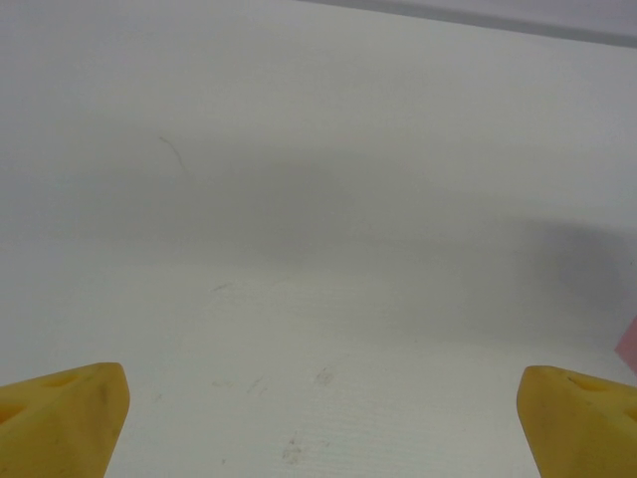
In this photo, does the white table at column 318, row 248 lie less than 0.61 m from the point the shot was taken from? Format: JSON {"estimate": true}
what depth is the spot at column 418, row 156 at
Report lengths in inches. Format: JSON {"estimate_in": 14.3}
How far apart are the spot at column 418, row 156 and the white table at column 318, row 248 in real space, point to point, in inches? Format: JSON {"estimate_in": 5.2}
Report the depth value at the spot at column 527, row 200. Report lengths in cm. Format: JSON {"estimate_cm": 35.6}
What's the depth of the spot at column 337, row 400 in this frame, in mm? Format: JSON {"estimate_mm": 275}
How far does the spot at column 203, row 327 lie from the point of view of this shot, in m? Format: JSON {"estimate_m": 0.285}
